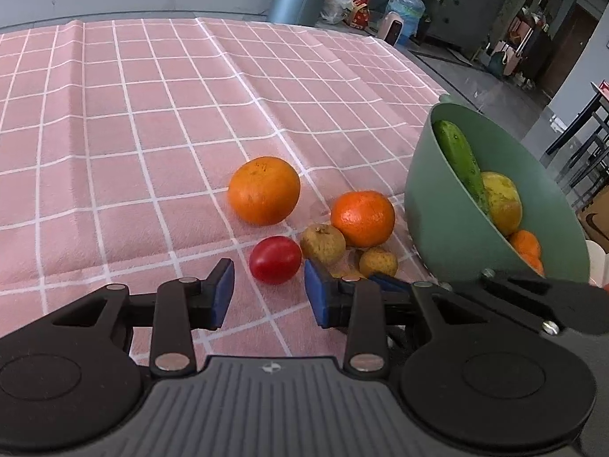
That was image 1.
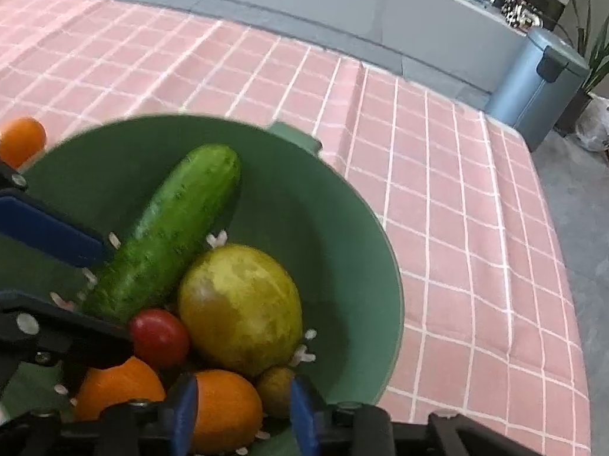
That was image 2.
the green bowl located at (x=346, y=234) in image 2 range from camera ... 9 inches.
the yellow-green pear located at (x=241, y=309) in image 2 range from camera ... 8 inches.
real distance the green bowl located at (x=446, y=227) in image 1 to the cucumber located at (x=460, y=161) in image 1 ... 3 inches.
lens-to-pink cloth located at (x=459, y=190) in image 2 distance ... 15 inches.
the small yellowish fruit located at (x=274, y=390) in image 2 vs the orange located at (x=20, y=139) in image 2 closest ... The small yellowish fruit.
